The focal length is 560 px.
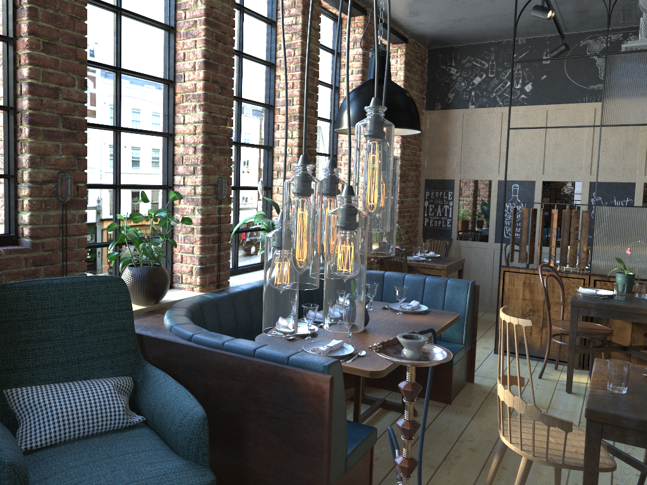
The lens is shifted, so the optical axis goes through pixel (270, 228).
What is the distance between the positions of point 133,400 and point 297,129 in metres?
2.69

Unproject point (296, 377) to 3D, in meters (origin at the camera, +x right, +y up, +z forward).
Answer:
(0.10, -0.61, 2.26)

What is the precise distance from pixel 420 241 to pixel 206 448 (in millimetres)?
5715

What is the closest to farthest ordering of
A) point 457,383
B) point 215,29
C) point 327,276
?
1. point 327,276
2. point 215,29
3. point 457,383

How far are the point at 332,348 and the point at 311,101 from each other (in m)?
2.44

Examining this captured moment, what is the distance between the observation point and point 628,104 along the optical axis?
15.0 feet

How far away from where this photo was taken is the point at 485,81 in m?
6.80

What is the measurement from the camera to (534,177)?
6.55 m

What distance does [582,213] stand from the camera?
4.77 m

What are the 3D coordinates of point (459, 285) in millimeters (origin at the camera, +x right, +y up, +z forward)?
(1449, -443, 4279)

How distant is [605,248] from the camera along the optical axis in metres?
4.71

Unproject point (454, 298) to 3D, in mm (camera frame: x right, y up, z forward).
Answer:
(1414, -540, 4275)

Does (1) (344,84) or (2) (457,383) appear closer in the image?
(2) (457,383)

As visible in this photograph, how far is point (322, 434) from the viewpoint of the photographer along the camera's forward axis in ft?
7.22

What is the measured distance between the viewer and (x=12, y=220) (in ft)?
8.50

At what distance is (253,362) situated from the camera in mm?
2363

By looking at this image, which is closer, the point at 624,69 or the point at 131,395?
the point at 131,395

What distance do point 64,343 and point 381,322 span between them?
2.00 m

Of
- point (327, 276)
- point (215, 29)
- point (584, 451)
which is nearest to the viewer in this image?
point (327, 276)

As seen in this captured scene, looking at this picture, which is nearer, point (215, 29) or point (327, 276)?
point (327, 276)

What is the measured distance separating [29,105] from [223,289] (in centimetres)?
173

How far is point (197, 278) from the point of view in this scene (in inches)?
142

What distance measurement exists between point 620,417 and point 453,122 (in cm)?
547
